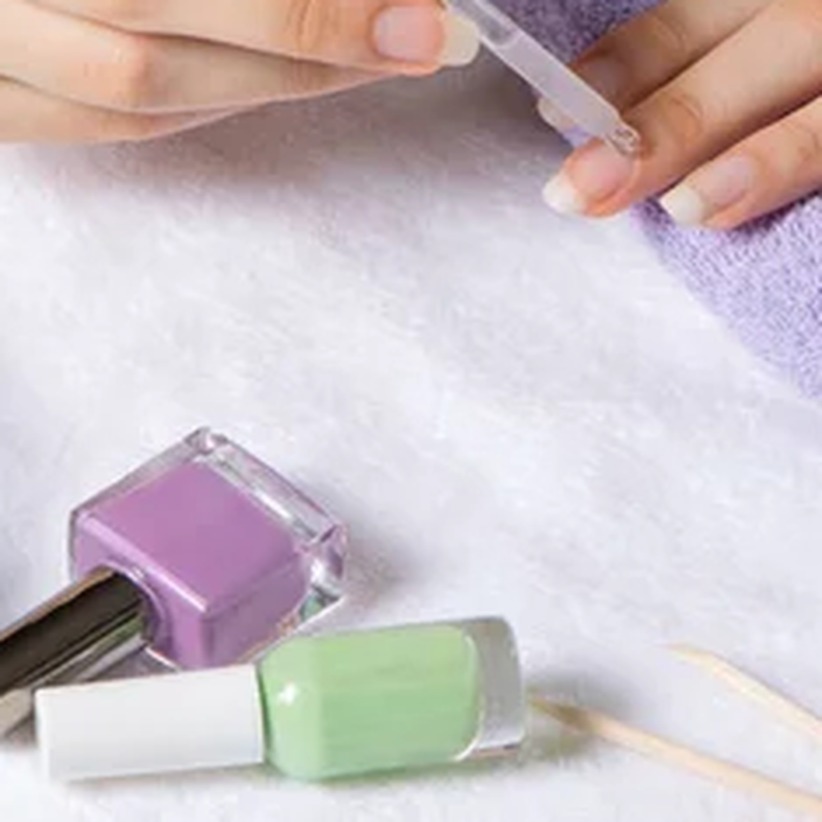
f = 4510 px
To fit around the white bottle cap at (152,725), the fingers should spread 1.8 cm.
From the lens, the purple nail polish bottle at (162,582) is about 91.5 cm away.
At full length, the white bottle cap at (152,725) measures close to 4.4 cm.
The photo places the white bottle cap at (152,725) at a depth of 89.1 cm.
